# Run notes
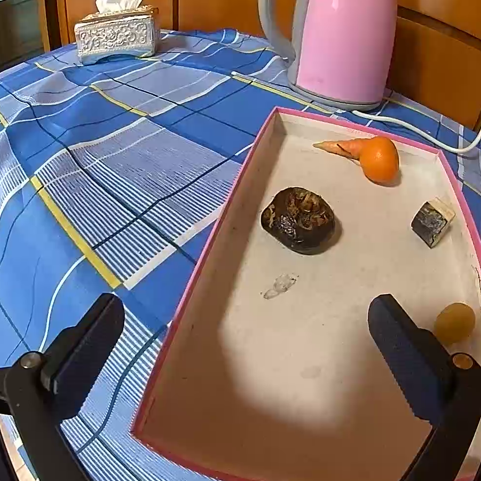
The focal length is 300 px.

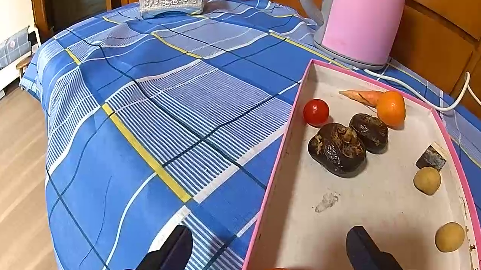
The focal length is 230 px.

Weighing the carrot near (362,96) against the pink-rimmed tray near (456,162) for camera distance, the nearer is the pink-rimmed tray.
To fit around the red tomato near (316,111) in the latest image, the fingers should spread 2.6 cm.
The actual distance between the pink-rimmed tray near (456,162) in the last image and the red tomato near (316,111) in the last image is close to 16.7 cm.
